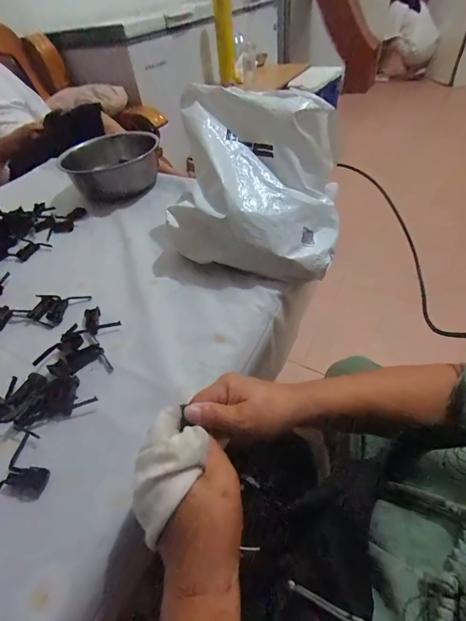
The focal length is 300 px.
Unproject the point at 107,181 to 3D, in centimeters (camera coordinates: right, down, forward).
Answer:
(-30.6, -31.5, 74.1)

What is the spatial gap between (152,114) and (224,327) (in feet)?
4.29

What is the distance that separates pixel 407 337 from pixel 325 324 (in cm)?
27.1

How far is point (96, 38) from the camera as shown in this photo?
1.47m

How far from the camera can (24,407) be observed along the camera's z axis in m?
0.37

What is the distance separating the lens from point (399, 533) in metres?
0.22

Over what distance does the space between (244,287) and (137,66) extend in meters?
1.50

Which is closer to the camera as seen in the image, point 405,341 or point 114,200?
point 114,200

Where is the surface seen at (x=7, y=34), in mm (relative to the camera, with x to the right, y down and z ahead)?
(-990, -1212, 1329)

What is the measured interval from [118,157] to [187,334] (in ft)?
1.98

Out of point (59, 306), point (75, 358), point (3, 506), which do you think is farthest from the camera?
point (59, 306)

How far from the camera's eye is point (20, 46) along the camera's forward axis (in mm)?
1355

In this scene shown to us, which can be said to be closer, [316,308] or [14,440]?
[14,440]

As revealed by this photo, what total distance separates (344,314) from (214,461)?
0.92m

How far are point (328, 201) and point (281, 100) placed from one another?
176mm

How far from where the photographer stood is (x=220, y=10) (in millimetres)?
1561

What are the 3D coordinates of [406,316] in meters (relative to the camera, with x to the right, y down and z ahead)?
(0.566, 0.021, 0.987)

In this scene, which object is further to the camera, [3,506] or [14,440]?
[14,440]

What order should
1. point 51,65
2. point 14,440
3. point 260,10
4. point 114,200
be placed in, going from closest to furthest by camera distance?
point 14,440 → point 114,200 → point 51,65 → point 260,10

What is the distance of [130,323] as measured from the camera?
1.499 feet

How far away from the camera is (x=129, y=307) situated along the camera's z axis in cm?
48.2

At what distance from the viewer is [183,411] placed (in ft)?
0.90

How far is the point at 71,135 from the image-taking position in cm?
113.3
